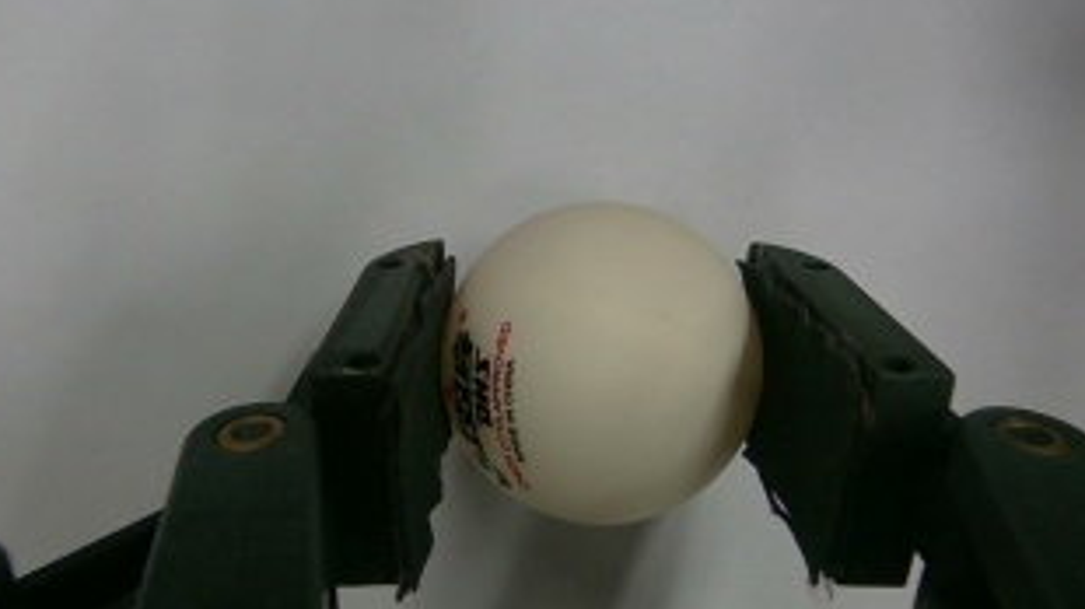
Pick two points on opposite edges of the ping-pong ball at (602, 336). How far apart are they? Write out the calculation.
True span ≈ 3.3 cm
Opposite edges: (602, 204), (602, 523)
Span in pixels = 523 - 204 = 319 px
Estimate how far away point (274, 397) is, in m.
0.118
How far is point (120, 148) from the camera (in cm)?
12.6
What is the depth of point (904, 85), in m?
0.142
